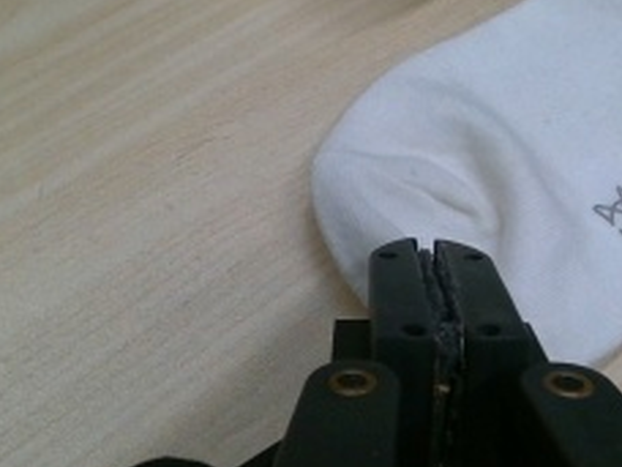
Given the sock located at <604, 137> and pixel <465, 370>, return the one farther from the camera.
the sock located at <604, 137>
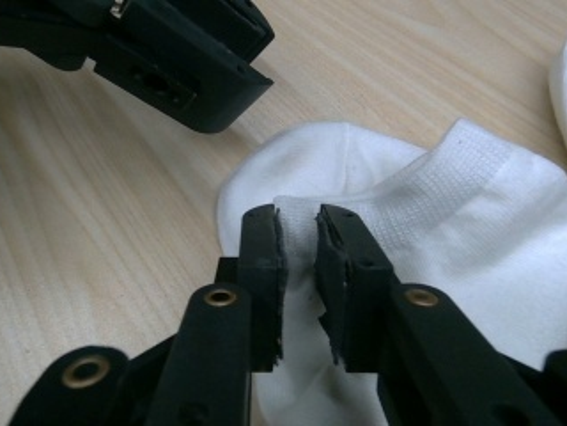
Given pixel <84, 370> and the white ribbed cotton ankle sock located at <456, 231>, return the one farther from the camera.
the white ribbed cotton ankle sock located at <456, 231>
